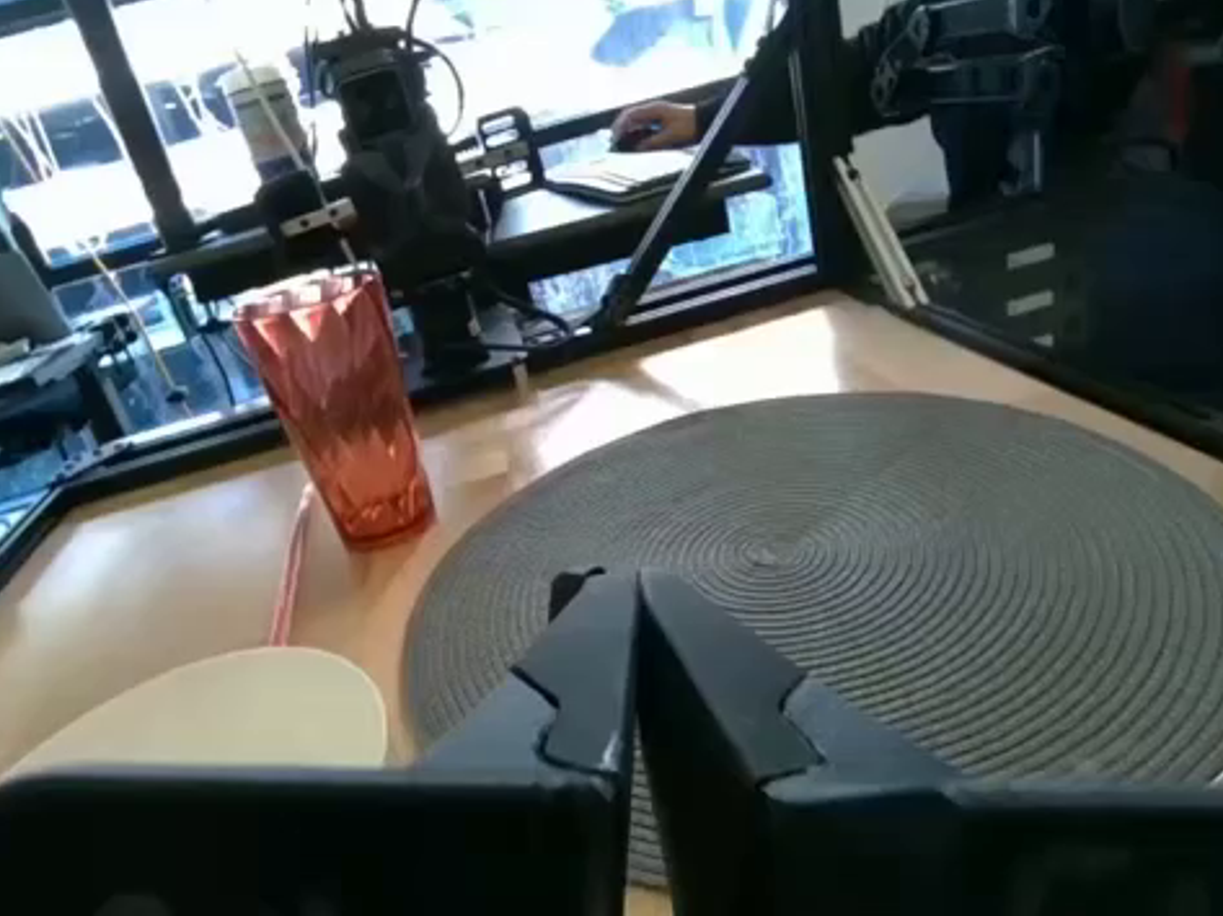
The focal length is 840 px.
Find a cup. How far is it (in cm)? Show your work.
Location: (316, 324)
Opposite edges: (284, 424), (405, 396)
Apparent size = sqrt((405 - 284)**2 + (424 - 396)**2) = 124 px
Physical size ~ 7.3 cm
Depth = focal length * physical size / apparent size = 840 * 7.3 / 124 = 49.5 cm
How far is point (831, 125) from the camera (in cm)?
68.2
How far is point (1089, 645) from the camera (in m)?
0.304
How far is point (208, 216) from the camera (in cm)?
108.2
